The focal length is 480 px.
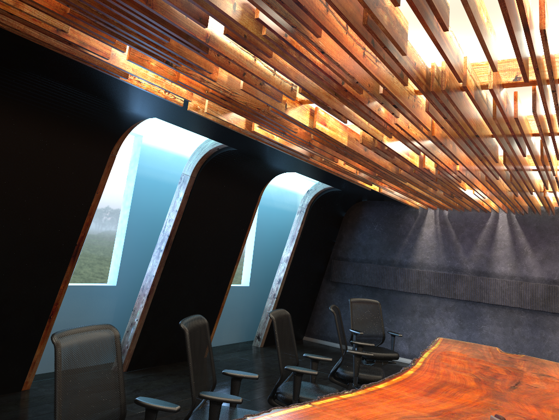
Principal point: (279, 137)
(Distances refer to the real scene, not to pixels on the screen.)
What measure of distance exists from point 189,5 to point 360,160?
3575 mm

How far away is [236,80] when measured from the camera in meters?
3.85

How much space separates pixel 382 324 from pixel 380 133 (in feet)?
13.0

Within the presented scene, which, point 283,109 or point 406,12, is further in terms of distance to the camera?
point 283,109

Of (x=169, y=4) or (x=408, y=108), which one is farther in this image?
(x=408, y=108)

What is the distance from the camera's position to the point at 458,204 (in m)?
8.26

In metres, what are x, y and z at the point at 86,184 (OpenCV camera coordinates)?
(-2.13, 0.51, 5.28)

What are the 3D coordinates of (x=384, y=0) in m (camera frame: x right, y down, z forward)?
(0.52, -0.69, 2.39)

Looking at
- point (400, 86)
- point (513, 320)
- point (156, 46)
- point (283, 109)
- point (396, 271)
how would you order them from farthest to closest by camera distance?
point (396, 271) → point (513, 320) → point (283, 109) → point (400, 86) → point (156, 46)

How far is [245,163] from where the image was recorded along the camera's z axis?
7.06 meters

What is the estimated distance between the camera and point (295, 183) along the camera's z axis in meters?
11.2

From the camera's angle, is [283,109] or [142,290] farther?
[142,290]

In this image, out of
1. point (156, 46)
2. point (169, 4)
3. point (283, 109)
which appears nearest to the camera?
point (169, 4)

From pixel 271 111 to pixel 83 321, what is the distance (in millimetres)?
4402

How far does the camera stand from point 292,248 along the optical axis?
9188 millimetres

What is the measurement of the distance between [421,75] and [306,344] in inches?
323

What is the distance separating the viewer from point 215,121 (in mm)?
4586

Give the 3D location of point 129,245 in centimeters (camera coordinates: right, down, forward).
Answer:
(-223, 160, 712)

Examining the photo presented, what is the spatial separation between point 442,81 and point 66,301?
5.53 metres

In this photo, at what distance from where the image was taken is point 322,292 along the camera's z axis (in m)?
10.4

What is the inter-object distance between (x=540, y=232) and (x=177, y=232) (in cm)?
635

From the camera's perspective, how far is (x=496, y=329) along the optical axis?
27.9 ft

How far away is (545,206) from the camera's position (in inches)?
297
